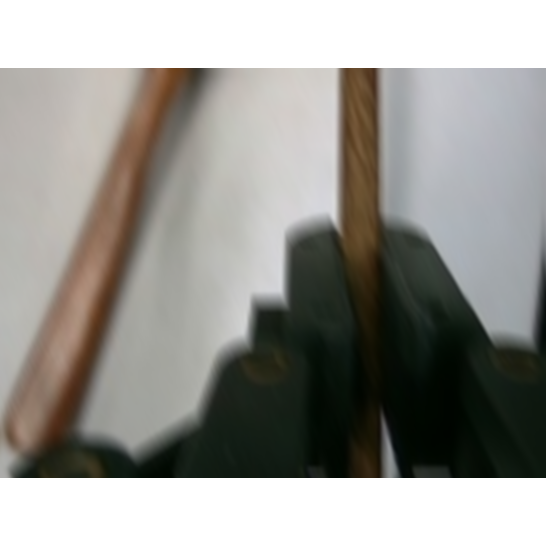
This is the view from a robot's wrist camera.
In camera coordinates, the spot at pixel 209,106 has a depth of 163 millimetres.
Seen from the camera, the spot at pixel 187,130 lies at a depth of 163 millimetres.
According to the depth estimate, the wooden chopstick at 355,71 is 107 millimetres from the camera.
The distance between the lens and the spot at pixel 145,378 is 162 millimetres.
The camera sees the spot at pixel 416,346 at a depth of 77 millimetres.
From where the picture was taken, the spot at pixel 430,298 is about 81 millimetres away.
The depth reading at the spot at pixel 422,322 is 77 millimetres.
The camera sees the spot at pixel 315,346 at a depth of 78 millimetres.
